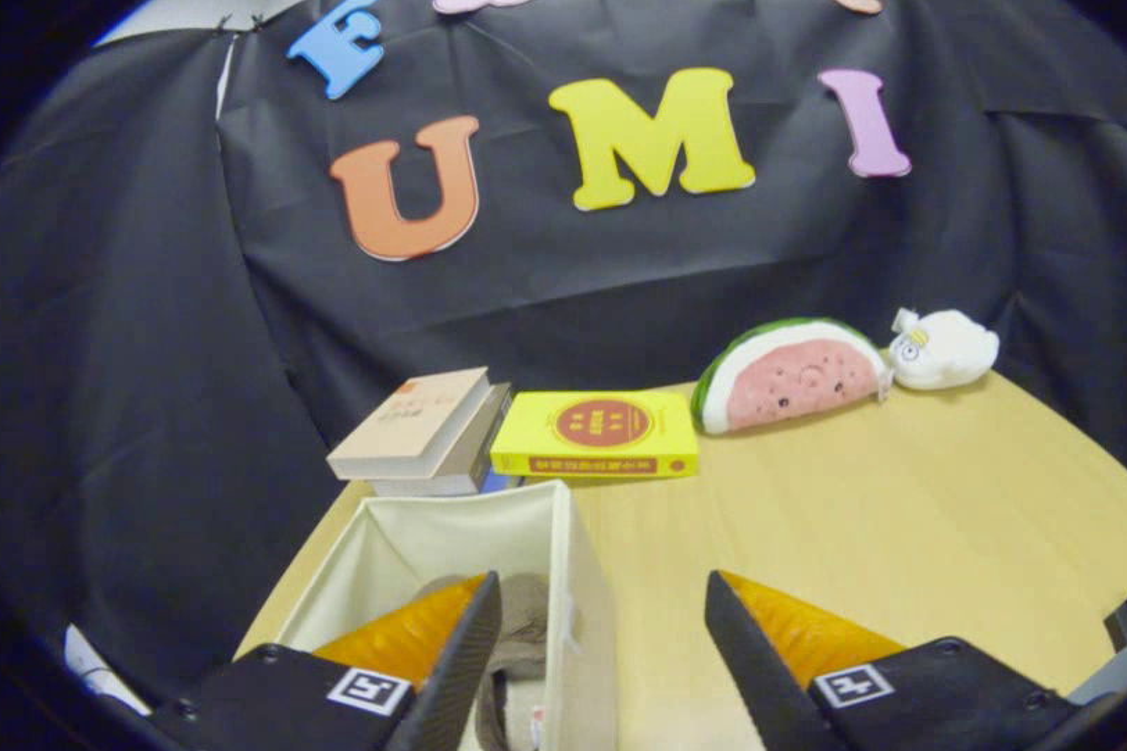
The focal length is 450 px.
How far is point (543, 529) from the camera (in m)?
0.334
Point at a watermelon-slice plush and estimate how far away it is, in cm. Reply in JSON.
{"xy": [801, 367], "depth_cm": 58.0}
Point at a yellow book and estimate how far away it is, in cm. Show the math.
Position in the image: (579, 433)
Edge pixels: (497, 434), (694, 434)
Span in the image = 694 − 497 = 197 px
True span ≈ 26.1 cm
Distance = focal length × true span ÷ span in the image = 450 × 26.1 ÷ 197 = 59.6 cm
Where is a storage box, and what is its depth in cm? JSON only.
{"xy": [412, 540], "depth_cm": 34.3}
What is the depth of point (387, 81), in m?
0.650
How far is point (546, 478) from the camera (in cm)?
57.7
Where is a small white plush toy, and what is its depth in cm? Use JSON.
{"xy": [943, 346], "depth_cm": 55.1}
